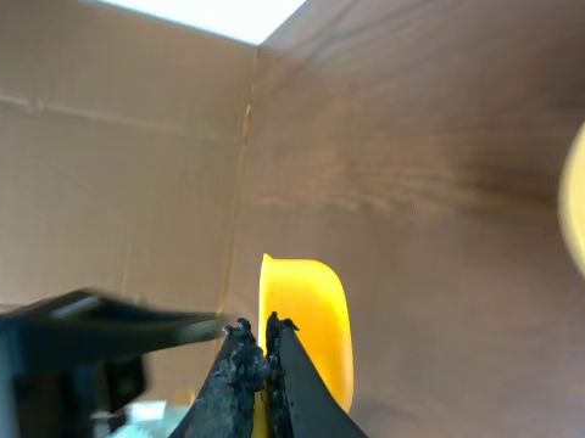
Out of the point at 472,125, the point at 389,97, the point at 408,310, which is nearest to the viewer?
the point at 472,125

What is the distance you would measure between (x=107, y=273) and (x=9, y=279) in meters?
0.175

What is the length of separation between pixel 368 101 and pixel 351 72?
0.215ft

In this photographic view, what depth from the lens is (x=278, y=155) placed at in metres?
0.691

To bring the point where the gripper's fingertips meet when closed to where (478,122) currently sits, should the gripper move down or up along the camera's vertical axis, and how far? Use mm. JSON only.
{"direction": "up", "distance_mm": 113}

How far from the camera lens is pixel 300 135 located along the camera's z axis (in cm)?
62.6

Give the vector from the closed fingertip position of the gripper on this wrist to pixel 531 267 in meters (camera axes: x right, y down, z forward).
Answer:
(0.171, -0.002, 0.189)

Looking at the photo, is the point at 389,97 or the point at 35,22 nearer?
the point at 389,97

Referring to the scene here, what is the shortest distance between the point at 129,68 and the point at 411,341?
27.48 inches

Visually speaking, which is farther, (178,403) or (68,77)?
(178,403)

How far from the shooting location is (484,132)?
0.329 m

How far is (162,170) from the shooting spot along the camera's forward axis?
785mm

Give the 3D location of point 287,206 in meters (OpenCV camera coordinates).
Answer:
(-0.011, -0.020, 0.636)

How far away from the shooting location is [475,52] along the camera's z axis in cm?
34.5

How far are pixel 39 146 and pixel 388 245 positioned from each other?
64.8cm

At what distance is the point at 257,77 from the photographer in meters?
0.844

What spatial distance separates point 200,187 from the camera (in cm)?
82.1

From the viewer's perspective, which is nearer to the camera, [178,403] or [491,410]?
[491,410]

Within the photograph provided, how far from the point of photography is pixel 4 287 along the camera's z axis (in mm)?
678

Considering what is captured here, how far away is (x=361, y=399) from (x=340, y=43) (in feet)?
1.467

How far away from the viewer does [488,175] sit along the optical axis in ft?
1.056

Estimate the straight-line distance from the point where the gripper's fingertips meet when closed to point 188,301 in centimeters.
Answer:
77.8

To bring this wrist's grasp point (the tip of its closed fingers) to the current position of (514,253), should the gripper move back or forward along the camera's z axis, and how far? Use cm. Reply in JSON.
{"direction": "forward", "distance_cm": 20.0}

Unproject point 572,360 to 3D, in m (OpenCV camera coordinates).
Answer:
(0.167, 0.085, 0.256)

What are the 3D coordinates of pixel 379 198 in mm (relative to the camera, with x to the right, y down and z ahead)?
(91, -21, 435)

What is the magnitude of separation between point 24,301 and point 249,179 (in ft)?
1.617

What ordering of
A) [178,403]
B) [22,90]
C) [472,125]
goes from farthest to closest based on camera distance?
1. [178,403]
2. [22,90]
3. [472,125]
